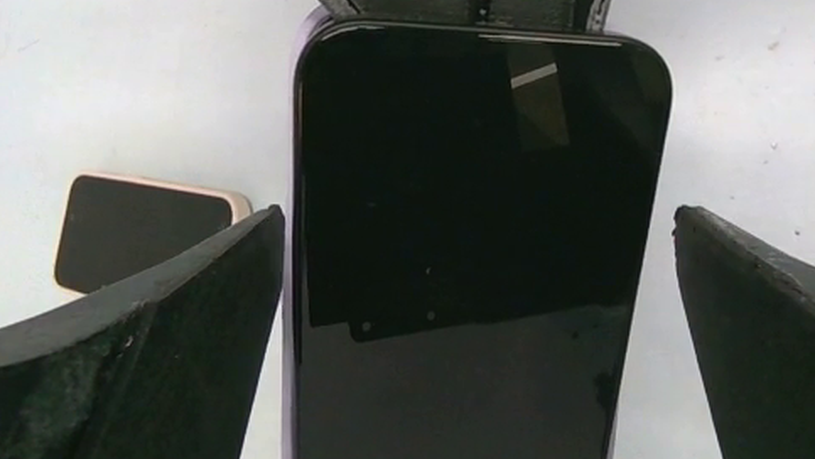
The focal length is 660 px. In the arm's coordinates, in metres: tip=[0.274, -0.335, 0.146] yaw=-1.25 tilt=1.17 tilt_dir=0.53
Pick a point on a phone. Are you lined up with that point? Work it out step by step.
Phone: at (474, 174)
Going straight down, the gripper lands at: (478, 220)
Gap right in the picture: about 0.011 m
Gap up in the picture: about 0.006 m
Picture right, in the arm's axes = (cos(yaw), sin(yaw)) = (cos(-1.25), sin(-1.25)) = (0.315, -0.949)
Picture up, in the arm's axes = (-sin(yaw), cos(yaw)) = (0.949, 0.315)
Move = gap right * picture right + gap up * picture up = 0.011 * (0.315, -0.949) + 0.006 * (0.949, 0.315) = (0.009, -0.009) m
Goal = tip + move = (0.274, -0.335) + (0.009, -0.009) = (0.283, -0.344) m
Length of the move = sqrt(0.009^2 + (-0.009)^2) = 0.013 m
Lined up (within 0.02 m)? 0.013 < 0.02, so yes
